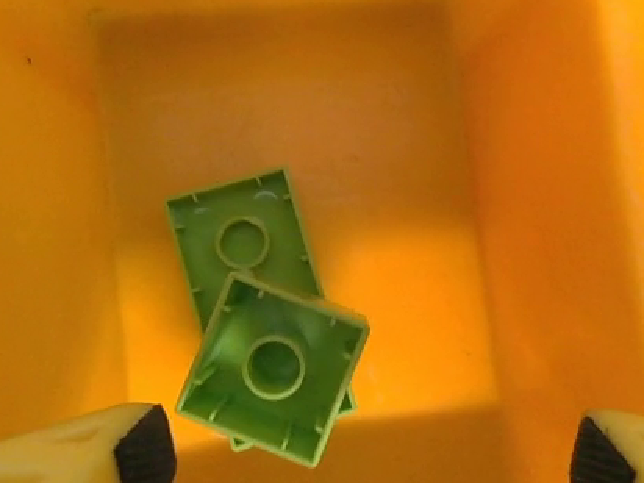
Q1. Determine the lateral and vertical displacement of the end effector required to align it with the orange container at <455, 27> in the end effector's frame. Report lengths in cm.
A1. right by 2.4 cm, up by 4.2 cm

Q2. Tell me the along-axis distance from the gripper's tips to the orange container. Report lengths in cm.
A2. around 11.2 cm

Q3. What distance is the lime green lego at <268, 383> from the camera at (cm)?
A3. around 12.9 cm

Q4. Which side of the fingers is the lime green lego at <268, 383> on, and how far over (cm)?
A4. left by 2.2 cm

